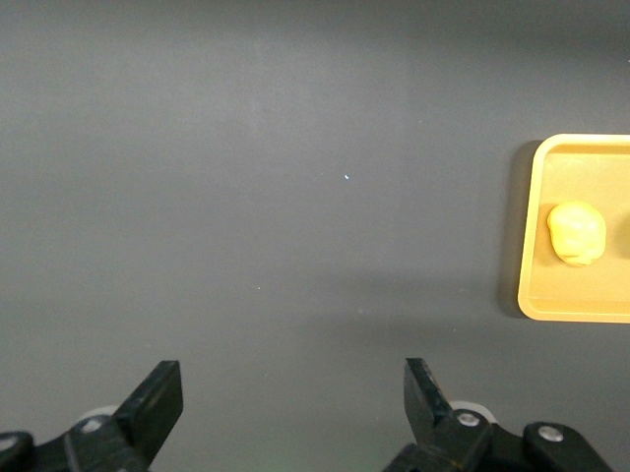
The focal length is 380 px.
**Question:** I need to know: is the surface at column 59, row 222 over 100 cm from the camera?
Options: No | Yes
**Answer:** No

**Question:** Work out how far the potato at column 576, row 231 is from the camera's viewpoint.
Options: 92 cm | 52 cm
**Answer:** 52 cm

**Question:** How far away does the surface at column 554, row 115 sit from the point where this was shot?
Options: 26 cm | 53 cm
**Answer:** 53 cm

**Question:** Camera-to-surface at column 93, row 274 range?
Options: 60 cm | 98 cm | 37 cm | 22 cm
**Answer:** 60 cm

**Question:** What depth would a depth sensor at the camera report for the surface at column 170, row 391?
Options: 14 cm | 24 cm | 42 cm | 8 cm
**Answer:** 14 cm

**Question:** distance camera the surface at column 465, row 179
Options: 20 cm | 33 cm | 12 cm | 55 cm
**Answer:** 55 cm

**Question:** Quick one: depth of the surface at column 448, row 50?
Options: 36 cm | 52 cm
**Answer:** 52 cm

